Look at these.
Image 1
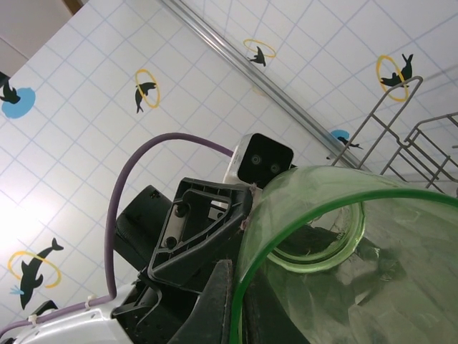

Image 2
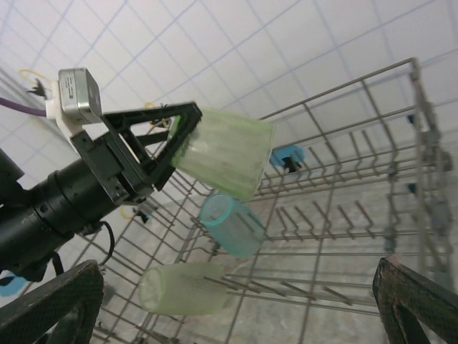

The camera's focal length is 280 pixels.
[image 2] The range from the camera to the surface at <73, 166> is 9.4 in.
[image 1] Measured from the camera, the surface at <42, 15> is 64.2 in away.
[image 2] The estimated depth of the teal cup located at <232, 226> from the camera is 15.9 in.
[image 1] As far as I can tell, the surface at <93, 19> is 30.3 in from the camera.
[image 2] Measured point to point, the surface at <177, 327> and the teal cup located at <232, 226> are 9.2 in apart.
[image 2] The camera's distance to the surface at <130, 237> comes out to 36.3 in.
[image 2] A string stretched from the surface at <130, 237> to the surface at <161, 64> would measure 23.6 in.
